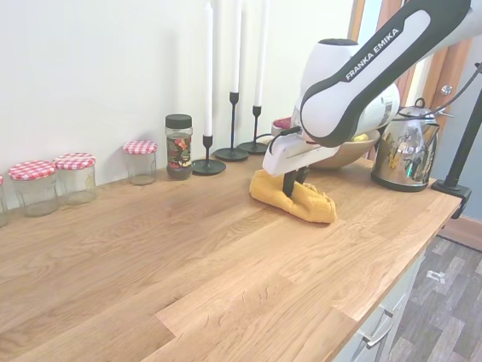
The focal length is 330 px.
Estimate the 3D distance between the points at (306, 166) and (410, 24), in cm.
37.3
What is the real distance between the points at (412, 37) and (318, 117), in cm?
14.6
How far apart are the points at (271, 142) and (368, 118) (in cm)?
17.7
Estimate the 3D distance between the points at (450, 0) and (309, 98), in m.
0.193
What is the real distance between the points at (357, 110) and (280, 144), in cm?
19.0
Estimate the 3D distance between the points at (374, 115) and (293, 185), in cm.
26.9
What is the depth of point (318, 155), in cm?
71.1
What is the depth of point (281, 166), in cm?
65.0
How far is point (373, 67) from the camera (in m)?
0.418
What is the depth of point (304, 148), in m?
0.665
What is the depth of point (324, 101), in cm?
47.1
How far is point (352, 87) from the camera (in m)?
0.442
